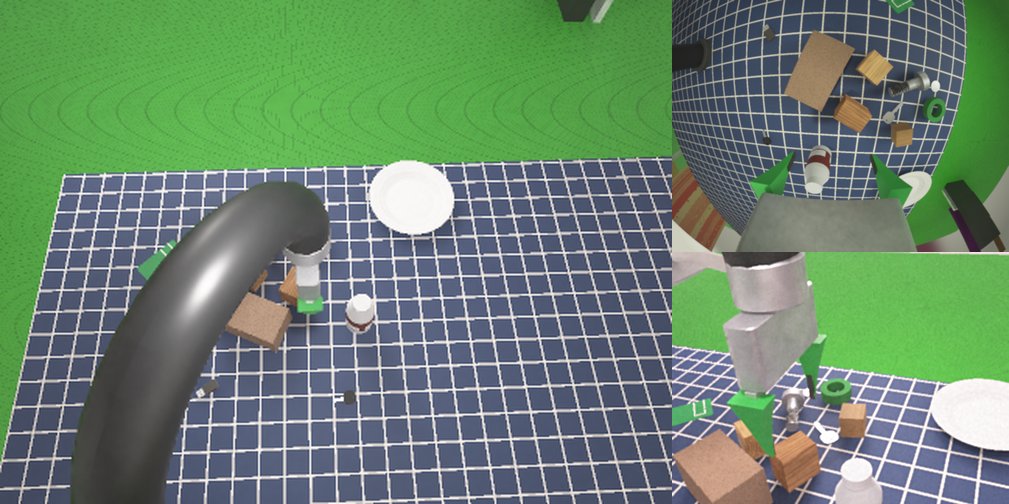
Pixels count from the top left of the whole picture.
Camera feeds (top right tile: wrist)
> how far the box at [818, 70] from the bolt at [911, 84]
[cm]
Around 16.5 cm
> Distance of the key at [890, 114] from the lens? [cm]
Around 27.7 cm
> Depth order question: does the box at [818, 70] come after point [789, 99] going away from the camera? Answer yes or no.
No
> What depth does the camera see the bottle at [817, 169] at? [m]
Around 0.239 m
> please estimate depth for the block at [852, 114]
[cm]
Around 22.6 cm
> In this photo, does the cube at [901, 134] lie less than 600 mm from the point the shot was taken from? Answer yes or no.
Yes
